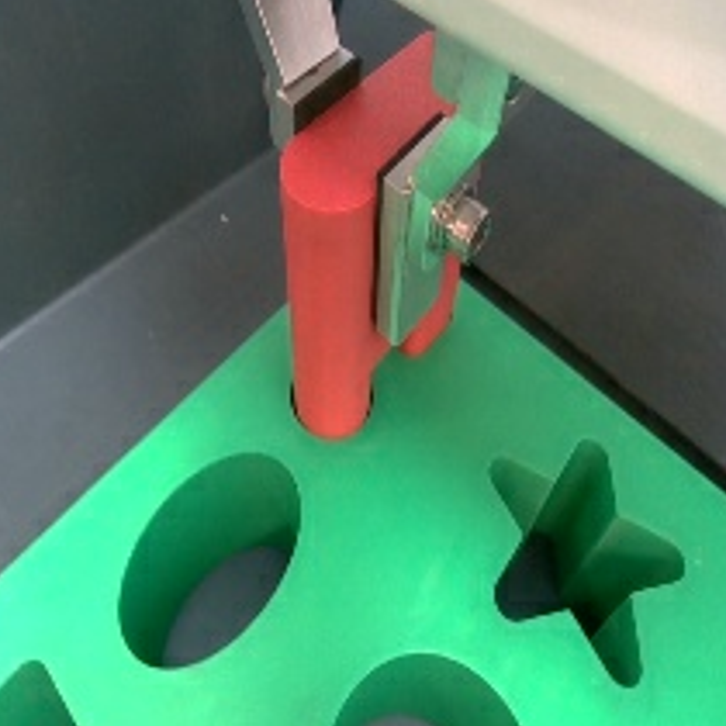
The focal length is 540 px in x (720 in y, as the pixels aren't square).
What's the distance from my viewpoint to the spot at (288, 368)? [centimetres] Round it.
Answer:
It's roughly 18 cm from the lens.
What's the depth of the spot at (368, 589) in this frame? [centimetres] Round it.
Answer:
The depth is 14 cm.
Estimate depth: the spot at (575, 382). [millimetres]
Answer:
184 mm or so.
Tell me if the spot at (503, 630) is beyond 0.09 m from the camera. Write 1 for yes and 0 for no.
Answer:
1
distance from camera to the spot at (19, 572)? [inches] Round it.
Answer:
5 in.
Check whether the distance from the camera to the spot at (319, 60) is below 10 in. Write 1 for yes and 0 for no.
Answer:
1
